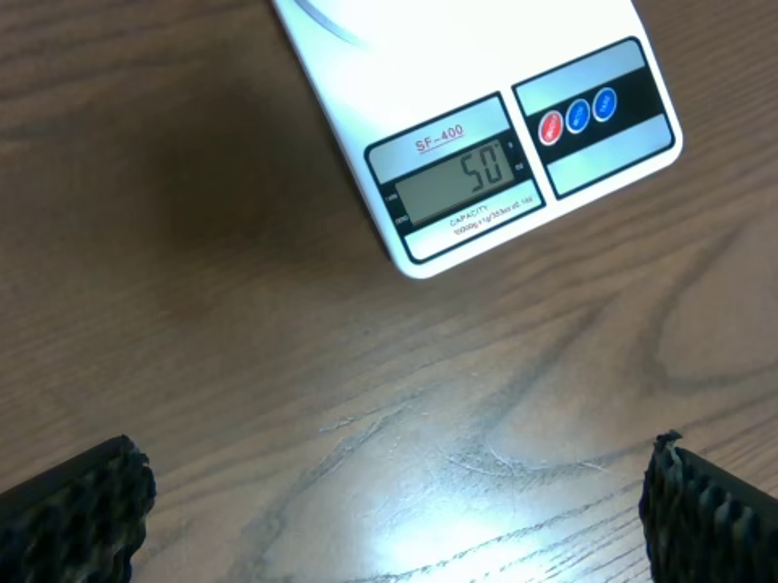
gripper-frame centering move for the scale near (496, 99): right by 4 cm; up by 5 cm
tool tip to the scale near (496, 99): 19 cm
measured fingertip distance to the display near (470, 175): 16 cm
